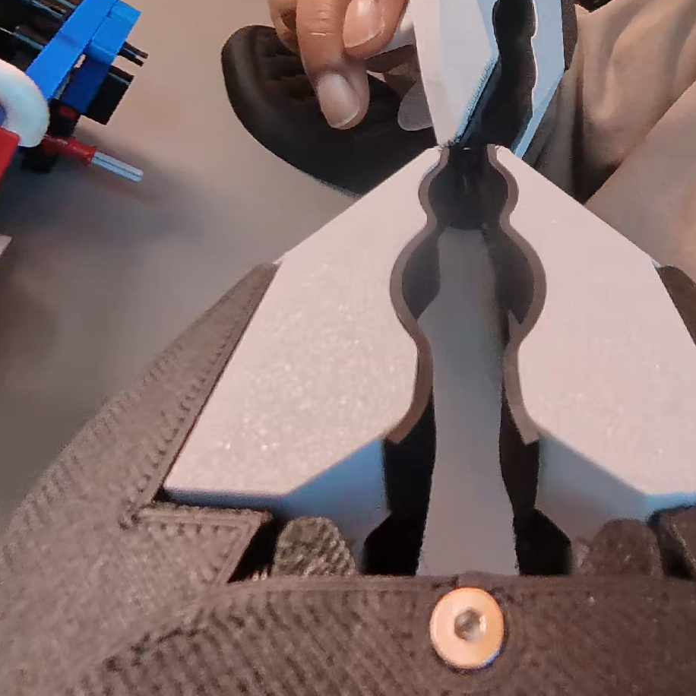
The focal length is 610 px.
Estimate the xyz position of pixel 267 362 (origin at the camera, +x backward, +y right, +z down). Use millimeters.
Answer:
(-85, -9, 1)

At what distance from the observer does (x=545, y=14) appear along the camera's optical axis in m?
0.173

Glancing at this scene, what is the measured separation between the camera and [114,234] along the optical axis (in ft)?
0.723

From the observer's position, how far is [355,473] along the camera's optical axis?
73 millimetres

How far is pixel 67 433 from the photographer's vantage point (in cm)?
17.6

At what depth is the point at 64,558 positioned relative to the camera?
0.233 ft

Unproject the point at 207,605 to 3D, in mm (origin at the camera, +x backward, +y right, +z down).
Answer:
(-61, -11, 20)

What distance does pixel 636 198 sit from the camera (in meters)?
0.274

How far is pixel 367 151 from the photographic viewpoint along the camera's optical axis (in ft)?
1.053

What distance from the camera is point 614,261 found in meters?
0.090

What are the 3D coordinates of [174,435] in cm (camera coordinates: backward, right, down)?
(-7.9, -1.8, 0.8)

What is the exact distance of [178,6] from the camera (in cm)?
34.5
